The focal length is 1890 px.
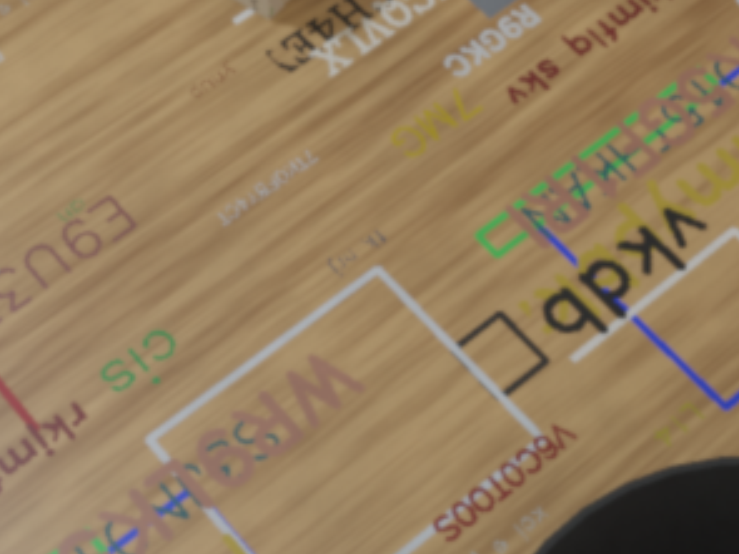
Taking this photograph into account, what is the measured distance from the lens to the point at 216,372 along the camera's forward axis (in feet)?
2.580

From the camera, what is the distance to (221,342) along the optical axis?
793mm

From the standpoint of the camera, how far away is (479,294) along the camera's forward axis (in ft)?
2.637

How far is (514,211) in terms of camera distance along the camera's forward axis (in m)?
0.823

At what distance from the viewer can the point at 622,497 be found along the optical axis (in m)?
0.641

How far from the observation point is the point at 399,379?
0.785m
